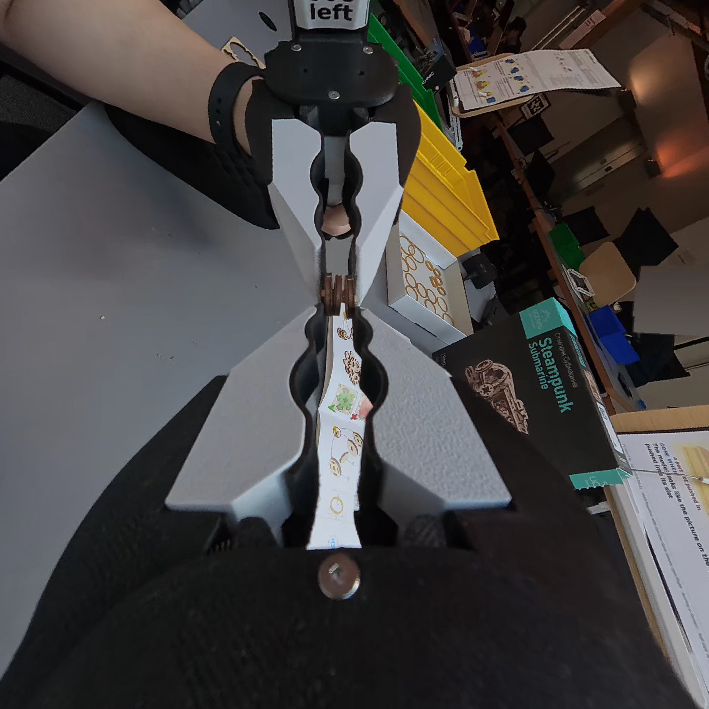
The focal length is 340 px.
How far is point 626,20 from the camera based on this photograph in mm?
4469

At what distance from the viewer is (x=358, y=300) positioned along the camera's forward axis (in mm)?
153

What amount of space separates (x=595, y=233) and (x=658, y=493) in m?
3.455

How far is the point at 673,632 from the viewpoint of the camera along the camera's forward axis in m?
0.329

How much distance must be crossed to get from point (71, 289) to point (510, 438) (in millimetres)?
260

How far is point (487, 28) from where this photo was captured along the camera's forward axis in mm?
3979

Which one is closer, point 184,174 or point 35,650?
point 35,650

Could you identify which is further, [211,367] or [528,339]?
[528,339]

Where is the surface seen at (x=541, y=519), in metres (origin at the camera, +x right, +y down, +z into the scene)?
(0.033, 0.029, 0.064)

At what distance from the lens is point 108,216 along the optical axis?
0.244 meters

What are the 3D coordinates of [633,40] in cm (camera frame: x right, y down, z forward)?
(379.8, -429.7, 455.5)

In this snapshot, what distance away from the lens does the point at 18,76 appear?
340 millimetres

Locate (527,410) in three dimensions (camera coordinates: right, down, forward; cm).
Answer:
(18.1, 5.7, 36.8)

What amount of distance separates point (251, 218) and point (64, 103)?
270 mm

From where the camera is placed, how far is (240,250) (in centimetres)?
32.1

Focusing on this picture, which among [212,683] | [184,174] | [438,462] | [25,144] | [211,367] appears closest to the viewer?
[212,683]

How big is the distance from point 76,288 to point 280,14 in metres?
0.708

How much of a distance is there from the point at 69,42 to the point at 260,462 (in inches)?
13.96

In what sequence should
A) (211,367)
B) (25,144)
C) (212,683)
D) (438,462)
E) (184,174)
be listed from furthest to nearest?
(25,144), (184,174), (211,367), (438,462), (212,683)

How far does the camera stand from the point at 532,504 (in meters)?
0.066

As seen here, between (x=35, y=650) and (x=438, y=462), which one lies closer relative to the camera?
(x=35, y=650)

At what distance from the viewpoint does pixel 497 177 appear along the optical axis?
3016mm

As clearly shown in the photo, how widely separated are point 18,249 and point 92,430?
0.120m
